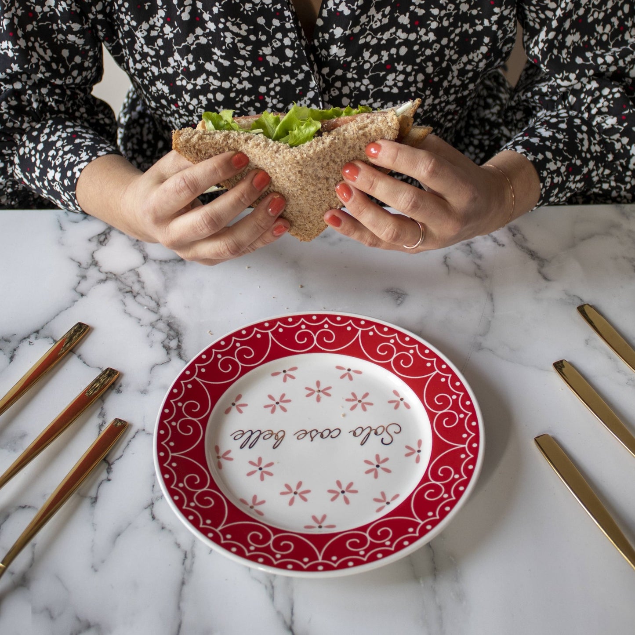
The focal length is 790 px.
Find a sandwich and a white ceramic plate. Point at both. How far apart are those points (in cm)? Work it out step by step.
Sandwich: pixel (299, 150), depth: about 51.5 cm
White ceramic plate: pixel (317, 444), depth: about 49.6 cm
Offset in the image plane: about 18.8 cm
Depth offset = 51.5 - 49.6 = 1.9 cm
Total distance = sqrt(offset in the image plane^2 + depth offset^2) = sqrt(18.8^2 + 1.9^2) = 18.9 cm
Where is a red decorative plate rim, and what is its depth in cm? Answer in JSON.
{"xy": [318, 547], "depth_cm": 45.0}
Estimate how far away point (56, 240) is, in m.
0.644
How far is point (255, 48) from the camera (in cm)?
65.9
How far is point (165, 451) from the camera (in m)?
0.489
